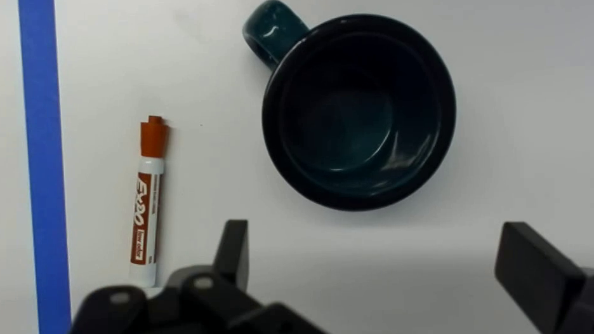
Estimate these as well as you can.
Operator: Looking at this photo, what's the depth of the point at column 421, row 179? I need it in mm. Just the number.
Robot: 251
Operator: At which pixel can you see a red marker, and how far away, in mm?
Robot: column 146, row 214, 314mm
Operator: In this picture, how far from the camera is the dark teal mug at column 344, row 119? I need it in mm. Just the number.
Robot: 321
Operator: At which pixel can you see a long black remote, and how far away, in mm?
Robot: long black remote not visible
